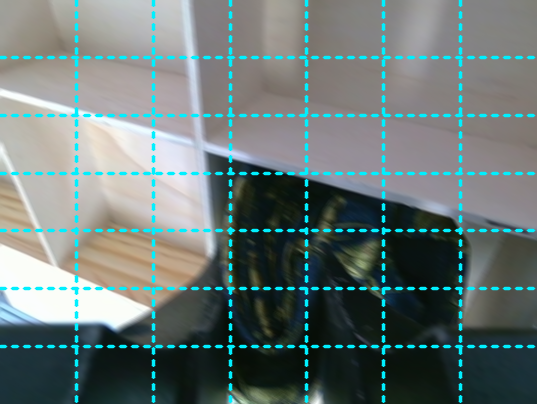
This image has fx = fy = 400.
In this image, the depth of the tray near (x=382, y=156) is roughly 12.3 centimeters.
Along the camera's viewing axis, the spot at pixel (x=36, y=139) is 19.7 centimeters out.
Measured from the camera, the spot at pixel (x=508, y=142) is 13.1 centimeters away.
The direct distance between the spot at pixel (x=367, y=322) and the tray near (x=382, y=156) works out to 6.0 centimeters.
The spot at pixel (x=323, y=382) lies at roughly 11.0 centimeters from the camera.
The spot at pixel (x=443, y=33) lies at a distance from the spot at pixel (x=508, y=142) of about 4.2 centimeters.
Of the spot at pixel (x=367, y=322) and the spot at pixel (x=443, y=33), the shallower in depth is the spot at pixel (x=367, y=322).
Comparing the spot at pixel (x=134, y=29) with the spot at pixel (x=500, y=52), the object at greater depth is the spot at pixel (x=134, y=29).
